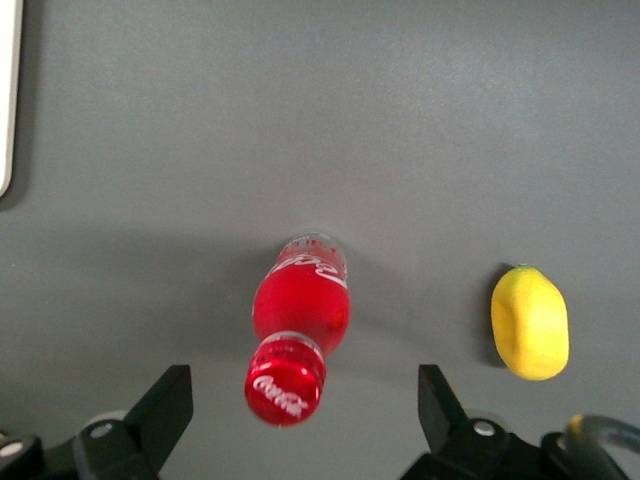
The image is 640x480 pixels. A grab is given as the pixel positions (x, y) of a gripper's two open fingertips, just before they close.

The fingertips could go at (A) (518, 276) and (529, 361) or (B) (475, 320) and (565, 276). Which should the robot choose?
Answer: B

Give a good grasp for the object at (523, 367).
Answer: [[477, 322], [569, 316]]

